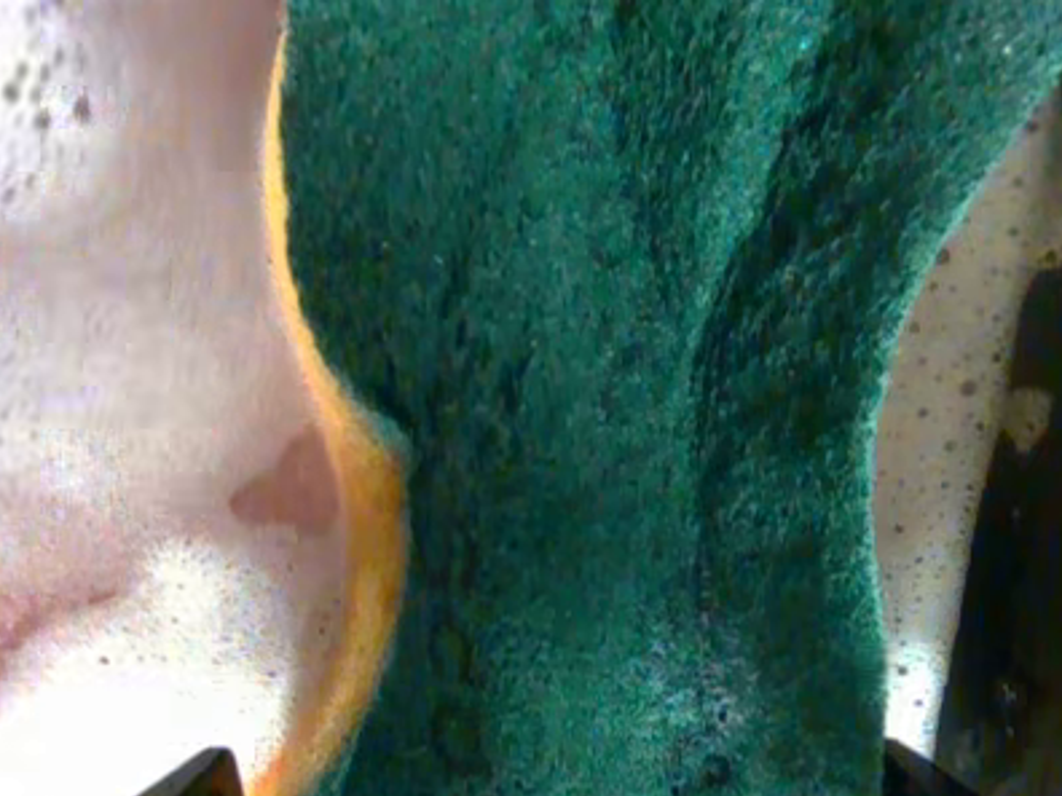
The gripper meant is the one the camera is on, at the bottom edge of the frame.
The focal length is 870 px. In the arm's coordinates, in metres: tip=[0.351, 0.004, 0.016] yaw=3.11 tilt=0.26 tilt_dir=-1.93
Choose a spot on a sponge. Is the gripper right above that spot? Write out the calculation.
Sponge: at (628, 191)
Spot straight below the gripper: (548, 792)
Error right in the image ≈ 0.006 m
Error up in the image ≈ 0.061 m
Image right, in the arm's axes = (cos(yaw), sin(yaw)) = (cos(3.11), sin(3.11)) = (-1.000, 0.032)
Image up, in the arm's axes = (-sin(yaw), cos(yaw)) = (-0.032, -1.000)
Move = error right × image right + error up × image up = 0.006 × (-1.000, 0.032) + 0.061 × (-0.032, -1.000) = (-0.008, -0.061) m
New position = tip + move = (0.351, 0.004) + (-0.008, -0.061) = (0.343, -0.057) m
Length of the move = √((-0.008)² + (-0.061)²) = 0.062 m
Lined up (within 0.02 m)? 0.062 ≥ 0.02, so no
